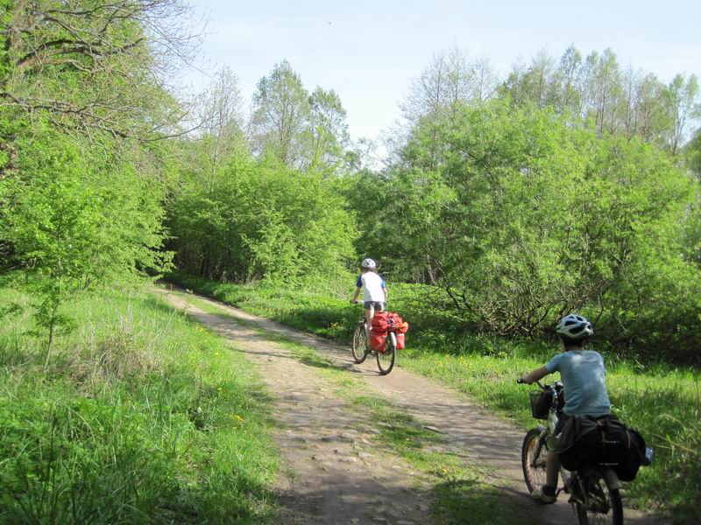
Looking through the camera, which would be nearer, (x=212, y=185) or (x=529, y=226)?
(x=529, y=226)

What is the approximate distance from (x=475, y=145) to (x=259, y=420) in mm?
9171

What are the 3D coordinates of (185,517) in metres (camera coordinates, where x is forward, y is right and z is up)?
(3.75, -1.16, -1.79)

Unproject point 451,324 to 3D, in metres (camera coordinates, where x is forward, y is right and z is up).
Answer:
(13.62, 2.57, -1.57)

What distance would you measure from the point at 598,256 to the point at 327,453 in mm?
8627

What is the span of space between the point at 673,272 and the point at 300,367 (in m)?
7.68

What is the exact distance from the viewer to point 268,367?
31.8 ft

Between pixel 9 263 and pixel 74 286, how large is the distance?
6.99 metres

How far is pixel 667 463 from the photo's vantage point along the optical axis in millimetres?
5070

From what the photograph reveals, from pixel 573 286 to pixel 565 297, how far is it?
0.31 m

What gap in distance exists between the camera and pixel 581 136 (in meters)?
12.7

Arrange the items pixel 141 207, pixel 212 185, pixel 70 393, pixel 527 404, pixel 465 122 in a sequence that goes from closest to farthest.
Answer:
pixel 70 393 < pixel 527 404 < pixel 465 122 < pixel 141 207 < pixel 212 185

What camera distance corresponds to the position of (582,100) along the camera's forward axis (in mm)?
34531

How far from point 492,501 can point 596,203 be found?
28.6 feet

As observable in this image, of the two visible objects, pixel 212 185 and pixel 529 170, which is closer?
pixel 529 170

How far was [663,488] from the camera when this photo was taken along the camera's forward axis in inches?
185

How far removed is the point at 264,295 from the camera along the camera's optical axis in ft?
73.5

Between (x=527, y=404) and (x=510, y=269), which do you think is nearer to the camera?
(x=527, y=404)

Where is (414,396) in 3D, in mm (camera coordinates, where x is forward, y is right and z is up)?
(8211, 987, -2061)

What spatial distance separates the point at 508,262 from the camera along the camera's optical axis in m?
11.4

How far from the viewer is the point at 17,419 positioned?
4.43 metres

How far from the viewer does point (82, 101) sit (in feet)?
46.6

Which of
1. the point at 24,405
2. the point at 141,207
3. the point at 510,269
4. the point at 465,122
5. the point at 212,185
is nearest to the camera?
the point at 24,405
